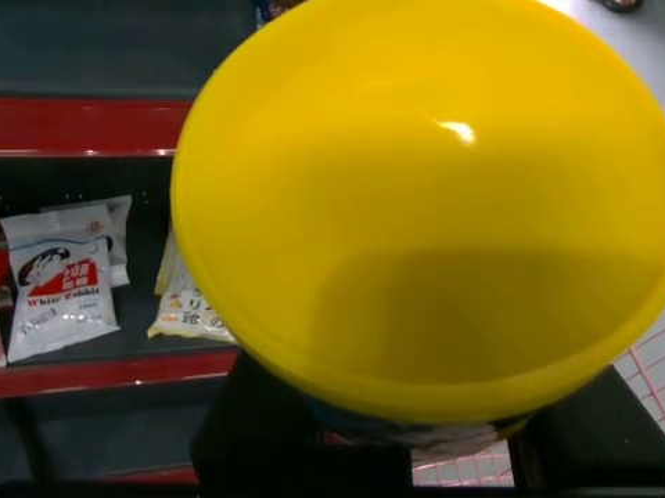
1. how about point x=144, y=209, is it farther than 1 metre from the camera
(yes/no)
No
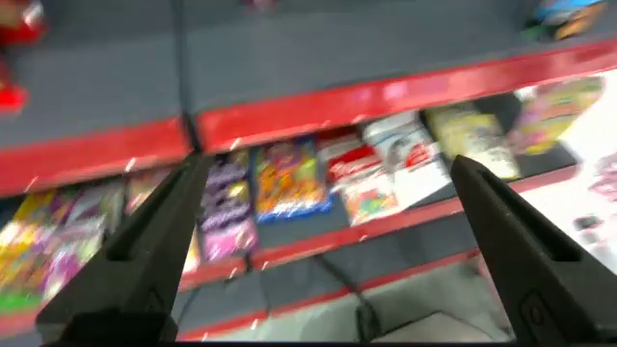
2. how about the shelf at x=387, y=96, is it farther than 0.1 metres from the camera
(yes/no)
Yes
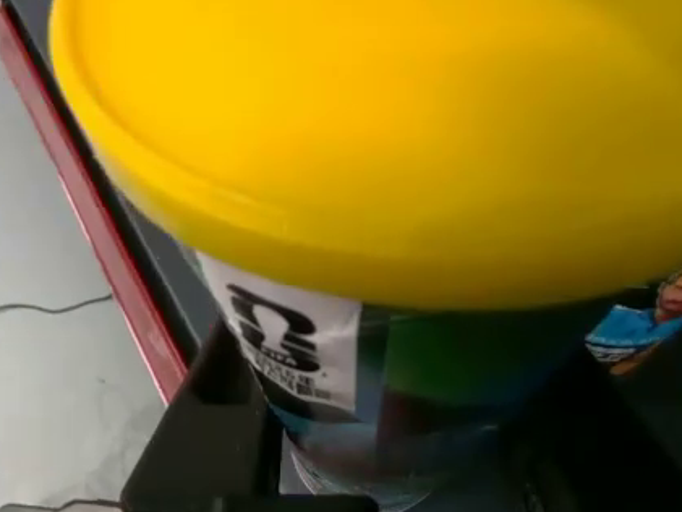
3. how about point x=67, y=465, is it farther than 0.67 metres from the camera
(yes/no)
Yes
